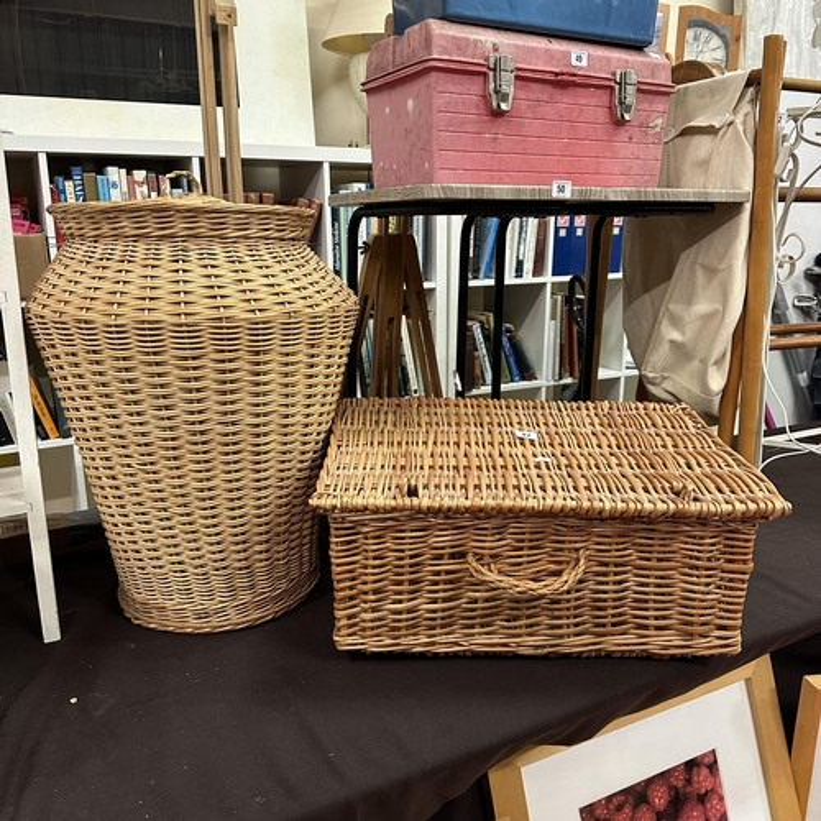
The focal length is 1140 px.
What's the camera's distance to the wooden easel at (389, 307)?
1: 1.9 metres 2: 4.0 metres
1
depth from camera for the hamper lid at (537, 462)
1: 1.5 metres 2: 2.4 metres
1
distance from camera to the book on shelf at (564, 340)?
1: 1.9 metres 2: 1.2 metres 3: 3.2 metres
3
